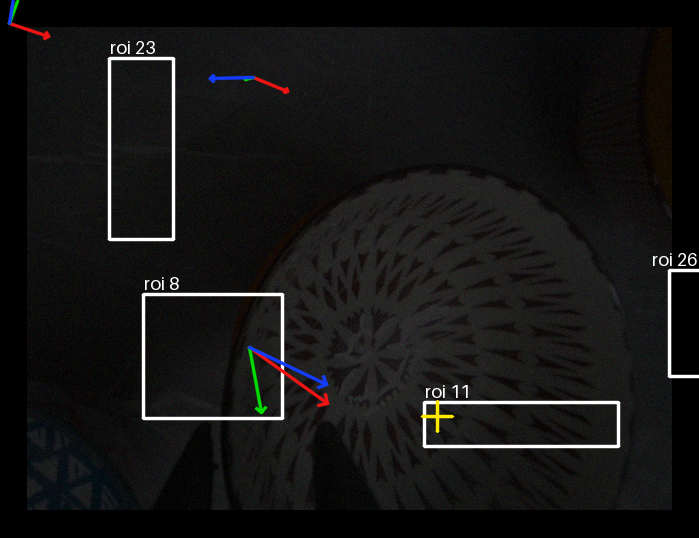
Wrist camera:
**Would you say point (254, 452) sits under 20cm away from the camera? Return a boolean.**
True

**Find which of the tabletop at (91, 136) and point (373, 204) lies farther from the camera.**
The tabletop at (91, 136)

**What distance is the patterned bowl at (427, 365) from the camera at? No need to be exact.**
Approximately 15cm

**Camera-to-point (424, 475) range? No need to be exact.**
Approximately 15cm

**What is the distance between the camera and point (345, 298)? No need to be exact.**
Approximately 14cm

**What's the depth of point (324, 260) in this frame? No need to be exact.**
Approximately 12cm

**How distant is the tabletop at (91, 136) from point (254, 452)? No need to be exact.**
Approximately 13cm

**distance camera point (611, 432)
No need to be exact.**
Approximately 13cm

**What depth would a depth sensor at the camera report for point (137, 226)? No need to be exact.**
Approximately 14cm

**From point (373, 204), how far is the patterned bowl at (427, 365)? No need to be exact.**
Approximately 7cm

